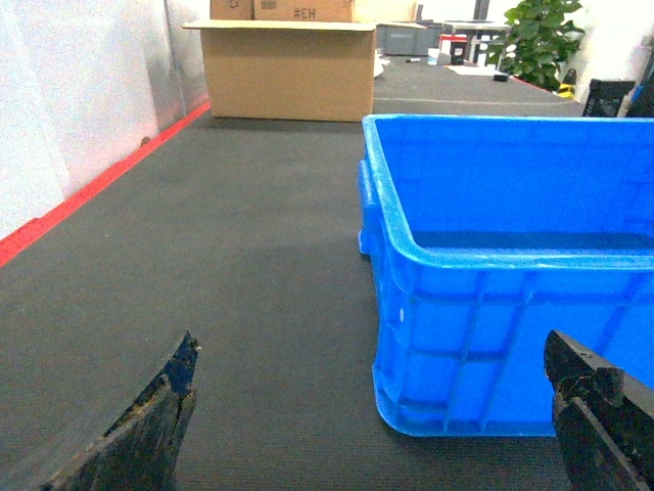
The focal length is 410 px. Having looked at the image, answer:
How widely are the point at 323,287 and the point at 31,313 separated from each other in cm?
31.8

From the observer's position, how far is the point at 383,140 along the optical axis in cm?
51.5

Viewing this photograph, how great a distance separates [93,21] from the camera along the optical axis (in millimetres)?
803

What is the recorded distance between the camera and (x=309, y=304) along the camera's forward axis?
462mm

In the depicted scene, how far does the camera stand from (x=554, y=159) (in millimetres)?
531

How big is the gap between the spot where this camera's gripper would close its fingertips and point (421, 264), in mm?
135

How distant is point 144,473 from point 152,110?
1.127 m

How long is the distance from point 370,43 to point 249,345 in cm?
88.0

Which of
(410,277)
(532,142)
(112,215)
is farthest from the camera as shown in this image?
(112,215)

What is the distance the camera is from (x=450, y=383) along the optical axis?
0.964ft

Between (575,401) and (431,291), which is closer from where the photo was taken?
(575,401)

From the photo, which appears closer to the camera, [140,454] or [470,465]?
[140,454]

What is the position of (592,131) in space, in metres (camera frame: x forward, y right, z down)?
(0.512, 0.316, -0.152)

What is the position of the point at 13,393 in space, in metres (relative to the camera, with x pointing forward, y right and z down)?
(0.355, -0.279, 0.120)

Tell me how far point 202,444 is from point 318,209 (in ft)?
1.417

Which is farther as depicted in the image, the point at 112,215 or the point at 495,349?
the point at 112,215

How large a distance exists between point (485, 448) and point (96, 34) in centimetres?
96.8

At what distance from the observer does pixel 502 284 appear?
0.791 feet

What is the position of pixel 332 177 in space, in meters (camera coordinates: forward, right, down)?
(0.806, -0.009, -0.149)

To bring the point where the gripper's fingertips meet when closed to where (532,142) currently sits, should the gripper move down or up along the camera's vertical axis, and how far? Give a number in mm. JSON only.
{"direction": "up", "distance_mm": 163}

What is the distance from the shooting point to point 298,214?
0.661m

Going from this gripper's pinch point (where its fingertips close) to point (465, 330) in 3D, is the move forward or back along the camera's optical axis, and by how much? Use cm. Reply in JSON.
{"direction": "forward", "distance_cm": 16.3}

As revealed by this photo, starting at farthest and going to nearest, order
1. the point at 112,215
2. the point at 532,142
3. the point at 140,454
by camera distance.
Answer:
the point at 112,215
the point at 532,142
the point at 140,454

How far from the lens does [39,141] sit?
66.7 centimetres

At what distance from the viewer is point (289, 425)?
33.4 centimetres

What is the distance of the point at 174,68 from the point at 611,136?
1100 mm

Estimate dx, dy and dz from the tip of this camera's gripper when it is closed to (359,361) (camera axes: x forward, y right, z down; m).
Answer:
(0.291, 0.012, 0.079)
